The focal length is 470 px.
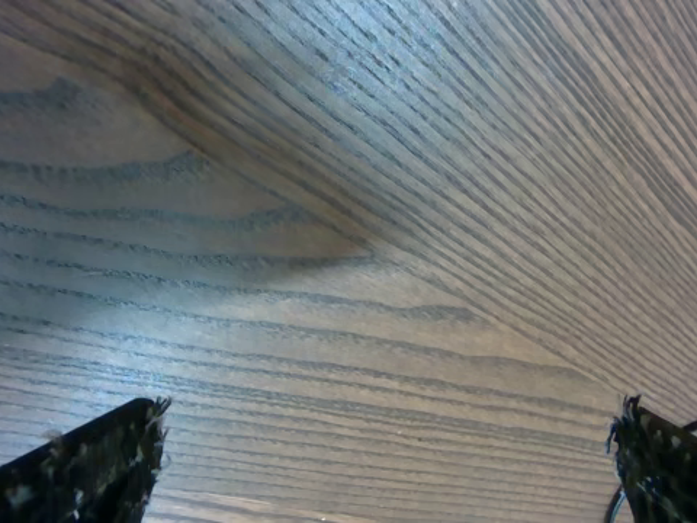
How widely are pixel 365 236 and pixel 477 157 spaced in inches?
1.80

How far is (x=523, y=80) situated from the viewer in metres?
0.15

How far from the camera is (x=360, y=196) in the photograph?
15.0cm

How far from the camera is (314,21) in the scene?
124 millimetres

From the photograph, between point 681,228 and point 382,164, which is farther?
point 681,228

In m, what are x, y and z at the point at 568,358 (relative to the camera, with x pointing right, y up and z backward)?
(0.106, -0.047, -0.218)

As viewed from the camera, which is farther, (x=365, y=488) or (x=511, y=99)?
(x=365, y=488)

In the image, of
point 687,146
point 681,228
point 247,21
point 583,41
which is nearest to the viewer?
point 247,21

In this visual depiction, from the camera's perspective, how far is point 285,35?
124mm

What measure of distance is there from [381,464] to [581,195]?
14.6 cm

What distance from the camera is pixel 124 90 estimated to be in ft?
0.40

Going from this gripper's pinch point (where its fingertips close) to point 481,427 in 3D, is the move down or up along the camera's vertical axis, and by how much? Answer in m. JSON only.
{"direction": "down", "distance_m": 0.047}

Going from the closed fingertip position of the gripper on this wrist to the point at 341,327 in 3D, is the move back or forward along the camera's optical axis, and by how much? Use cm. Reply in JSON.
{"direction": "forward", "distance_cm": 7.8}

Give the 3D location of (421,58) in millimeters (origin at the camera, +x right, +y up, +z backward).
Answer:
(21, 59, -135)

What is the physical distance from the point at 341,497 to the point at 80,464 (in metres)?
0.17

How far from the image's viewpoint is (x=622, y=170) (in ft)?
0.57

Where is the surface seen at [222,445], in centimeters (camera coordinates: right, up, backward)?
(-4.7, -7.0, -18.3)

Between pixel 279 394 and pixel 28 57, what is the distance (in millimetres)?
125

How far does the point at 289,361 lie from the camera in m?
0.17

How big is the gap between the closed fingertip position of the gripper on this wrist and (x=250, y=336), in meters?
0.08

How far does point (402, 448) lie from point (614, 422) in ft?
0.45

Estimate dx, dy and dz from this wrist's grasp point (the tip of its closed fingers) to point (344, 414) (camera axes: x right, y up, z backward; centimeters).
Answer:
(-1.0, -2.9, -9.9)

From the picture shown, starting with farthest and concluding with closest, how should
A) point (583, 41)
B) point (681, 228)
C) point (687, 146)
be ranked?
1. point (681, 228)
2. point (687, 146)
3. point (583, 41)

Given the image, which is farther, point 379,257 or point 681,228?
point 681,228

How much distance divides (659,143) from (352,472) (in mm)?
190

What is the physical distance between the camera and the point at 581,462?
0.27 metres

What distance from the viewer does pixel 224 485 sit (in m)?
0.19
